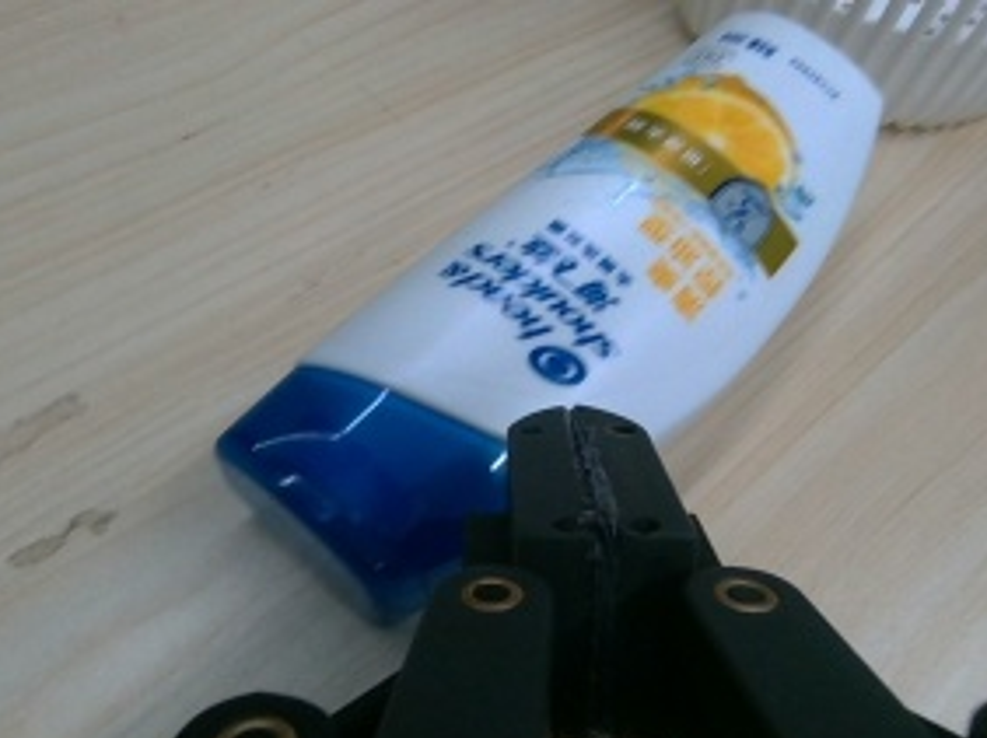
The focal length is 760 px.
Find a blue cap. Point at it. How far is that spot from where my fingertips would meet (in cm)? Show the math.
Where the fingertips would meet: at (569, 470), depth ≈ 11.4 cm
Blue cap: at (372, 466), depth ≈ 12.0 cm
Forward = object depth - fingertip depth = 12.0 - 11.4 = 0.6 cm
Right of the fingertips ≈ -3.0 cm
Down from the fingertips ≈ 0.0 cm
Total distance = sqrt(forward^2 + right^2 + down^2) = sqrt(0.6^2 + (-3.0)^2 + 0.0^2) = 3.1 cm
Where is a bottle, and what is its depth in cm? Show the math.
Location: (610, 292)
Edge pixels: (495, 210), (671, 432)
Apparent span = sqrt((671 - 495)^2 + (432 - 210)^2) = 283 px
Actual span ≈ 5.4 cm
Depth = focal length * actual span / apparent span = 760 * 5.4 / 283 = 14.5 cm
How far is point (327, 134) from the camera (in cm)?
19.8
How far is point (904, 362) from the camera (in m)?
0.180
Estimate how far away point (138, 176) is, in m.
0.185
